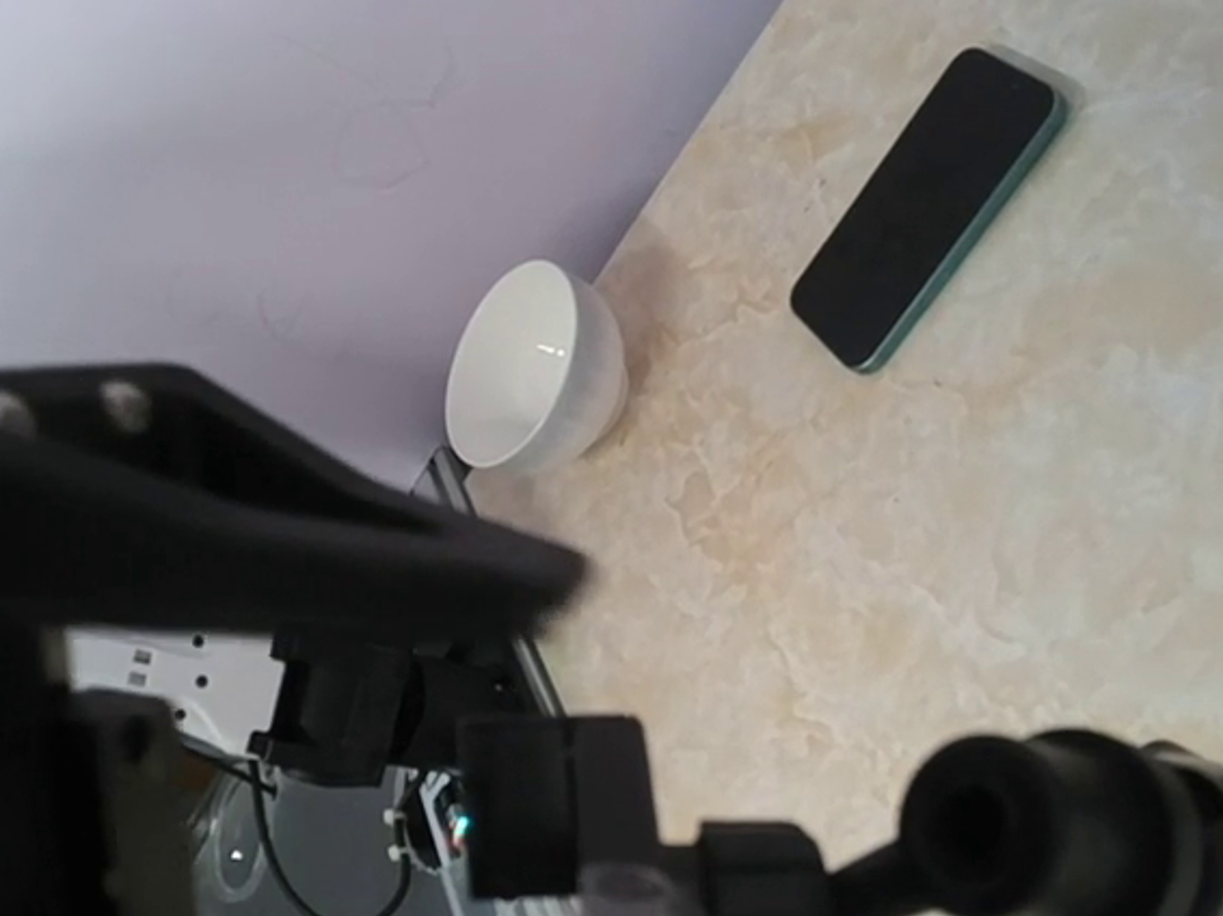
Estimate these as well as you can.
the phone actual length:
14.5 centimeters
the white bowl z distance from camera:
63.1 centimeters
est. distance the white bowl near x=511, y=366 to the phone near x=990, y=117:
29.9 centimeters
